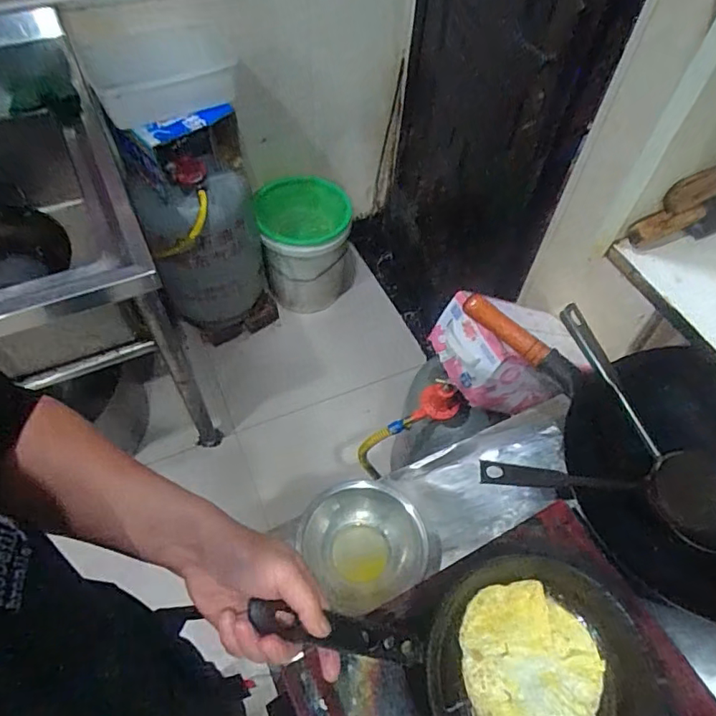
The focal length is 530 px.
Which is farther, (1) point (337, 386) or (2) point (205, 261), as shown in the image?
(1) point (337, 386)

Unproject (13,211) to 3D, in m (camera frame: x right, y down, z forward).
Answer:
(-0.737, -0.315, 1.146)

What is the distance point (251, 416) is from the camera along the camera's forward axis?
1.653 meters

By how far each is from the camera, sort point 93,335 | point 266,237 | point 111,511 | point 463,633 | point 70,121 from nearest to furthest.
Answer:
point 111,511, point 463,633, point 93,335, point 70,121, point 266,237

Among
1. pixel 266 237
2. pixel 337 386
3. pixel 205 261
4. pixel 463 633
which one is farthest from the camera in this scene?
pixel 337 386

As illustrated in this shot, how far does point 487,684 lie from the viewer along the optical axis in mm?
475

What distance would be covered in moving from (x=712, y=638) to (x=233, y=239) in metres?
1.291

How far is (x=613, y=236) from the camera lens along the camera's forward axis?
51.6 centimetres

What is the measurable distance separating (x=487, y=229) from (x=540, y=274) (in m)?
0.664

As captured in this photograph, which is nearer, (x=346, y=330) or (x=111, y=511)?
(x=111, y=511)

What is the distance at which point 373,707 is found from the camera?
1.658 ft

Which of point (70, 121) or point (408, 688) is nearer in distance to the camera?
point (408, 688)

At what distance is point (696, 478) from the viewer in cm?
68.6

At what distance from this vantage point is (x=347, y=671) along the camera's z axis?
1.716 feet

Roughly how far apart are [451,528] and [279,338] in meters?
1.281

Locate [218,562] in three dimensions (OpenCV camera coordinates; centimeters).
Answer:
(-10.7, 15.7, 40.4)

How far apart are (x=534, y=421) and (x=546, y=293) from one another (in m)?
0.410

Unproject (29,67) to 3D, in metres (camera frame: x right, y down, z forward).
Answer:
(-0.651, -0.576, 1.066)

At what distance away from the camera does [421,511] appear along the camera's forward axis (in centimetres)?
70.4

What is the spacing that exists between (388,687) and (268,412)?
1195mm

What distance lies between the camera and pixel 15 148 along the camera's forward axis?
1.177 m

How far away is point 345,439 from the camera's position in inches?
64.85
